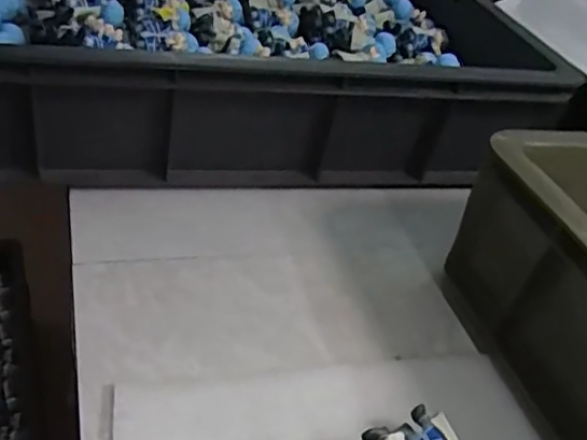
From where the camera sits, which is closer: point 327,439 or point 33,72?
point 327,439

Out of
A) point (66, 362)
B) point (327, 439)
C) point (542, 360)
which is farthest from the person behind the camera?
point (66, 362)

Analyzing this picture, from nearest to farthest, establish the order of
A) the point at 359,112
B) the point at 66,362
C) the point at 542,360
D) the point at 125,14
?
the point at 542,360 < the point at 359,112 < the point at 125,14 < the point at 66,362

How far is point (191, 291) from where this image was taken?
44.5 centimetres

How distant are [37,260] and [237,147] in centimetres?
78.8

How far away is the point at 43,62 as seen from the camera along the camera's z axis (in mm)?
413

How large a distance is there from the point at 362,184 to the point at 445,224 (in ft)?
0.273

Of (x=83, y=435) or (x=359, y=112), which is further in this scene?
(x=359, y=112)

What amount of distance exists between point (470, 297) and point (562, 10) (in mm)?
650

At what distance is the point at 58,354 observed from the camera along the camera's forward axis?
996 millimetres

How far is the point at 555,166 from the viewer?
1.518 ft

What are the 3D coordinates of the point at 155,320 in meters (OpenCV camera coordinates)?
(-0.094, 0.068, 0.412)

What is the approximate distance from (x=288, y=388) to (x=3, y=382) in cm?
75.0

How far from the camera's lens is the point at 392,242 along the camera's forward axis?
541 millimetres

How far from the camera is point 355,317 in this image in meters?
0.460

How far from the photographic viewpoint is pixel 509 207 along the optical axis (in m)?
0.485

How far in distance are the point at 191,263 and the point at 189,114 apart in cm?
11.6

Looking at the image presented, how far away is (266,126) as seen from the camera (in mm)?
508

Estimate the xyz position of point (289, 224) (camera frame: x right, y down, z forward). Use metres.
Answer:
(-0.004, 0.004, 0.531)

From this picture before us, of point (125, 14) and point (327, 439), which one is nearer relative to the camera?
point (327, 439)

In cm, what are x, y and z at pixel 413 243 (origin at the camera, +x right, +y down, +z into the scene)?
(10.1, 2.1, 53.8)

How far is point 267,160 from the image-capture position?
0.538 metres

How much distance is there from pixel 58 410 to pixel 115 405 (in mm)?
653
